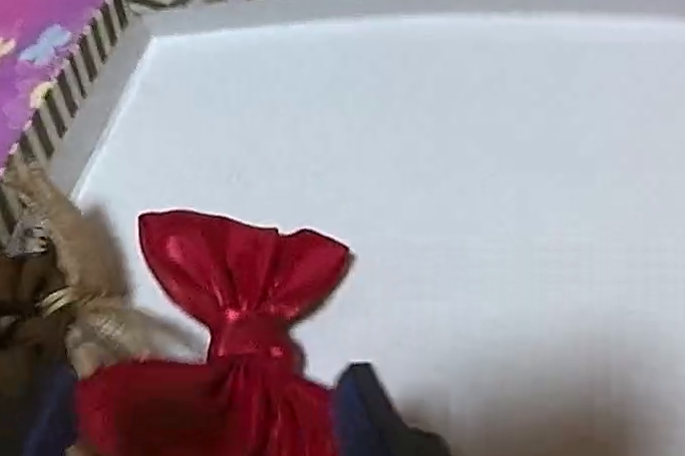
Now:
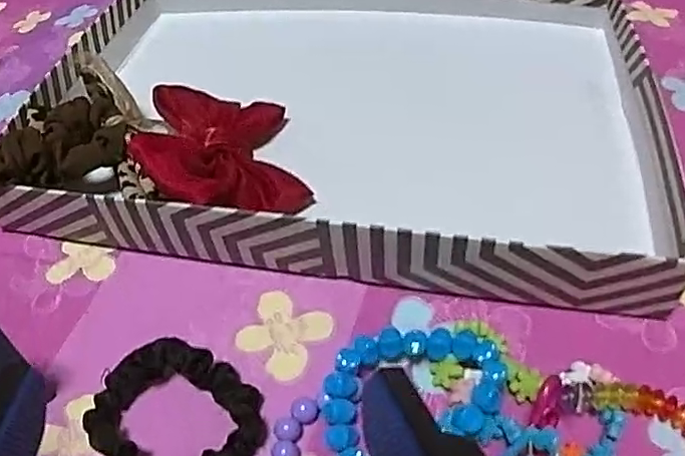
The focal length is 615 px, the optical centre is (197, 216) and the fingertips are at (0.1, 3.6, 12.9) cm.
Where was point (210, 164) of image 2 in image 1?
[220, 398]
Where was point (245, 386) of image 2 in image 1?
out of view
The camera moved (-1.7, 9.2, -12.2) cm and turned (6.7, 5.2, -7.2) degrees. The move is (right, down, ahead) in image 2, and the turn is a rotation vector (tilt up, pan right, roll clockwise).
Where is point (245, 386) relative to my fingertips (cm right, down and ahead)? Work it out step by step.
Same point in image 1: out of view, so can't triangulate
Estimated depth: about 21.7 cm
Right of the camera: about 1.7 cm
Down from the camera: about 6.2 cm
From the fingertips = (right, down, depth) - fingertips = (1.7, 6.2, 21.7) - (0.1, 3.6, 12.9) = (1.6, 2.6, 8.8) cm
Between the fingers? no
